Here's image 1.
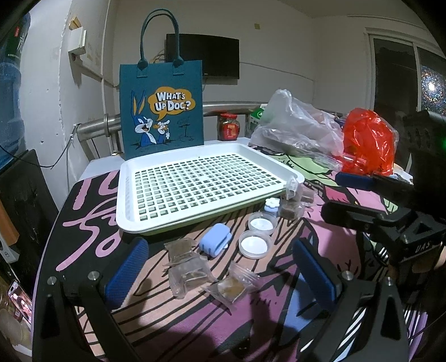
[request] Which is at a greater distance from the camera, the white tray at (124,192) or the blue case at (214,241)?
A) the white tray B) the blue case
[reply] A) the white tray
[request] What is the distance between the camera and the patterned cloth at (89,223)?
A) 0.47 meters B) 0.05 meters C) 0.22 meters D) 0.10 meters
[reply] C) 0.22 meters
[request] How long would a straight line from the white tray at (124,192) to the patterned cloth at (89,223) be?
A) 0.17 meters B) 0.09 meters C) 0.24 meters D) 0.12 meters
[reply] B) 0.09 meters
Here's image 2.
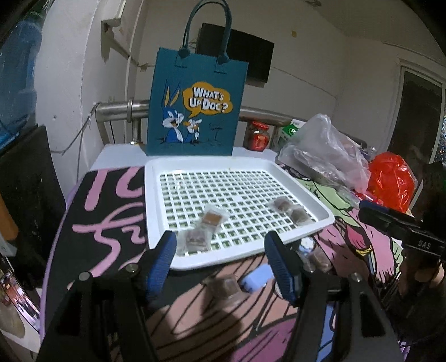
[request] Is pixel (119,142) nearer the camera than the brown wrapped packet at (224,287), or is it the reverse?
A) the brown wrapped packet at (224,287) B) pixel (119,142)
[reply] A) the brown wrapped packet at (224,287)
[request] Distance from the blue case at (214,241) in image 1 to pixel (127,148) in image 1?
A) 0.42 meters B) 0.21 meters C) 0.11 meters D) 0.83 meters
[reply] A) 0.42 meters
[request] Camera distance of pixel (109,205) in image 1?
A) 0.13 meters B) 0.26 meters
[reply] B) 0.26 meters
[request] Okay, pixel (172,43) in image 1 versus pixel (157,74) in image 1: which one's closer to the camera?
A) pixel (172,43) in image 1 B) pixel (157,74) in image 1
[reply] B) pixel (157,74) in image 1
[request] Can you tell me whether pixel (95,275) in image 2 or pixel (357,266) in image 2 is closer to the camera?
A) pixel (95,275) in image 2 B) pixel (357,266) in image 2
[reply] A) pixel (95,275) in image 2
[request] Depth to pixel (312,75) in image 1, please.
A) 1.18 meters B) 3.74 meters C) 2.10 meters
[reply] C) 2.10 meters
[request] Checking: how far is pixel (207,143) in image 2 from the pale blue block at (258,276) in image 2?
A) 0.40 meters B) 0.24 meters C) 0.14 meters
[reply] A) 0.40 meters
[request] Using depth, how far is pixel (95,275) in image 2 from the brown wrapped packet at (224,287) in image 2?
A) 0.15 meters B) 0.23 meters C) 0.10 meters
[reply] A) 0.15 meters
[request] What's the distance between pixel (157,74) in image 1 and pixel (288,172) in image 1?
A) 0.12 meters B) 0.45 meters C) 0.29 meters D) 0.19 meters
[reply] B) 0.45 meters
